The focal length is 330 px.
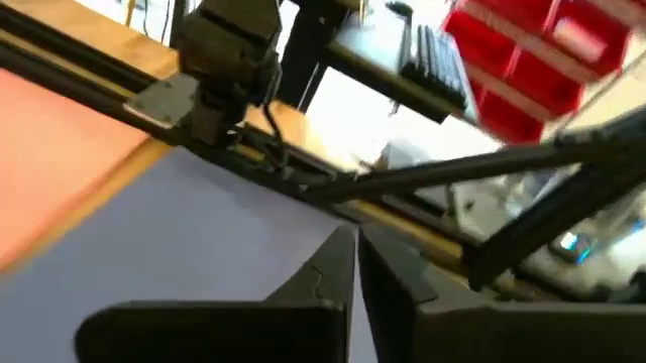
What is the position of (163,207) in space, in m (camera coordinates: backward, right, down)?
(-0.294, -0.148, 0.020)

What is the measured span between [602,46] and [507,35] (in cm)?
60.9

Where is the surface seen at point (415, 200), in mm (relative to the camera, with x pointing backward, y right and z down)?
(-435, 119, 20)

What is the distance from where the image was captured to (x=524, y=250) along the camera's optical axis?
36.5 centimetres

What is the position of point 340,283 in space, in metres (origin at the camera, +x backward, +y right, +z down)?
(-0.066, 0.003, 0.020)

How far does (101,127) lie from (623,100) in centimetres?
306.2

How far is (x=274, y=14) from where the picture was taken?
0.277 meters

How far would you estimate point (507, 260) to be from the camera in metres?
0.378

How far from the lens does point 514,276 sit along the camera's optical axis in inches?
16.30

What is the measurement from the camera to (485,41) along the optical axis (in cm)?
241.9

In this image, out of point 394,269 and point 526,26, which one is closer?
point 394,269

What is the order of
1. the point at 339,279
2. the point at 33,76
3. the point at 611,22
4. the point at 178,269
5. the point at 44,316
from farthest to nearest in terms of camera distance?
the point at 611,22, the point at 33,76, the point at 178,269, the point at 44,316, the point at 339,279

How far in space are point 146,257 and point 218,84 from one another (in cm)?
16.2

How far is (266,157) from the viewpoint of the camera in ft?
1.222

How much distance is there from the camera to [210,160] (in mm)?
351

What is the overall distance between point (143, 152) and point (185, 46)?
11.9cm

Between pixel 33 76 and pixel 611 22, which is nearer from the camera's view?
pixel 33 76

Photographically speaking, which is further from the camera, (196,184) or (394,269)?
(196,184)

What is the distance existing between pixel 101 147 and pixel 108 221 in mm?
87

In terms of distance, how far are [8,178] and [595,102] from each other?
3.155 meters

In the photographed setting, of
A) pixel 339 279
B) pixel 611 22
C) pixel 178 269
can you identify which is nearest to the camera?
pixel 339 279

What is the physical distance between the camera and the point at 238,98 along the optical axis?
310mm

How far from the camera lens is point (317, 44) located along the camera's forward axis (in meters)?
0.677
